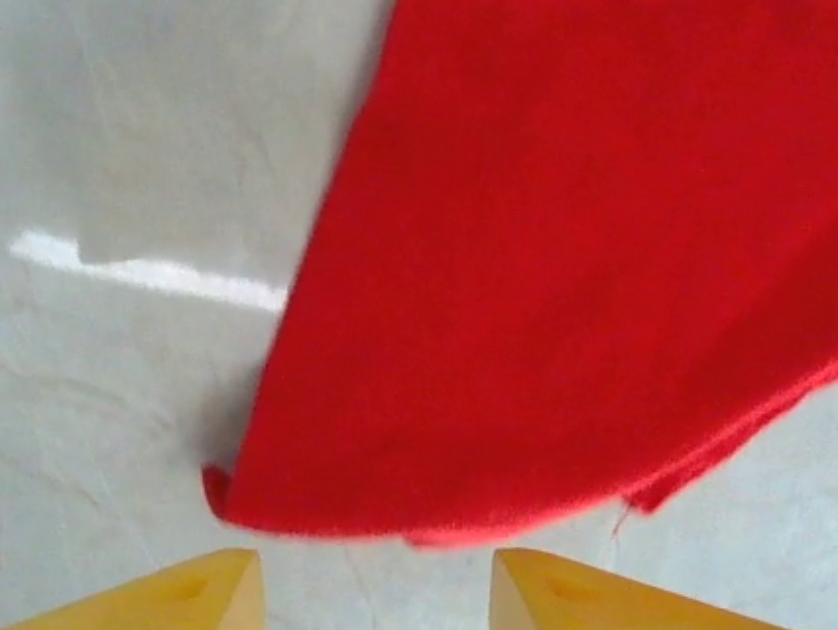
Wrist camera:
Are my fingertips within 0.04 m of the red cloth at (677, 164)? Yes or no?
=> No.
